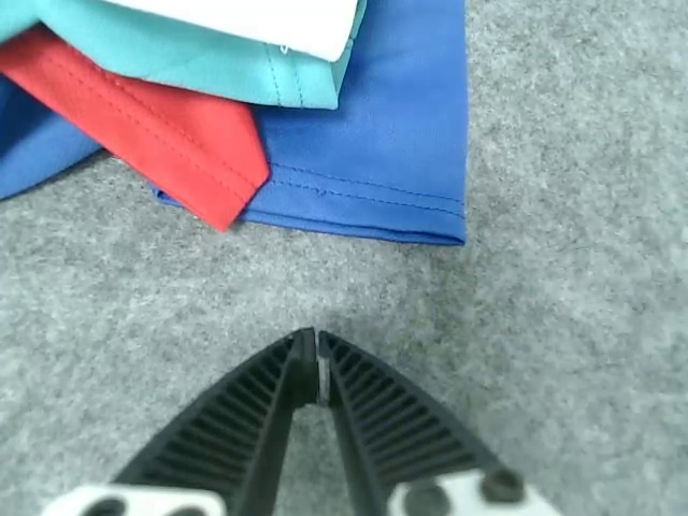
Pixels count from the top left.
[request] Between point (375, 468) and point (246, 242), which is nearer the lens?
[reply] Point (375, 468).
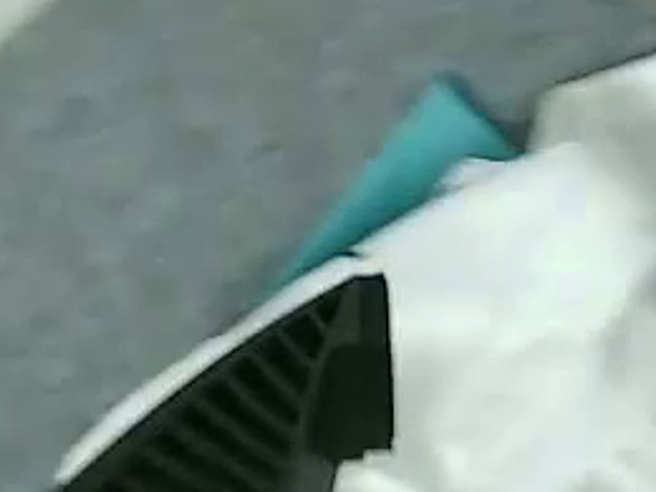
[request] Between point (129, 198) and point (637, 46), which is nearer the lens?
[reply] Point (637, 46).
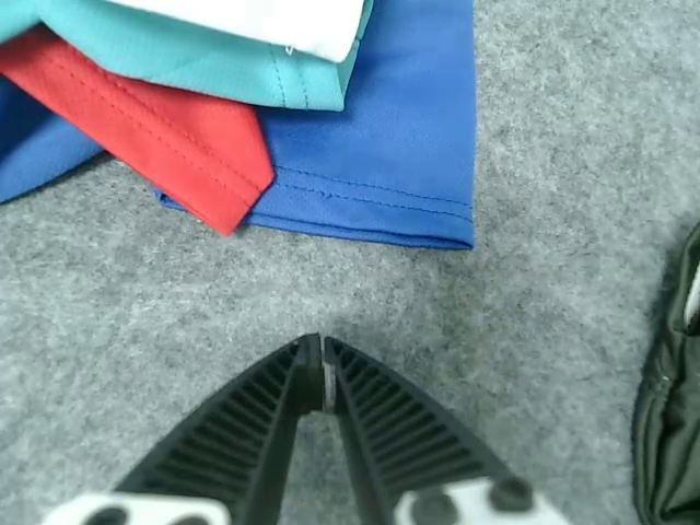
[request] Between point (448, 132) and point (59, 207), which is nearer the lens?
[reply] Point (59, 207).
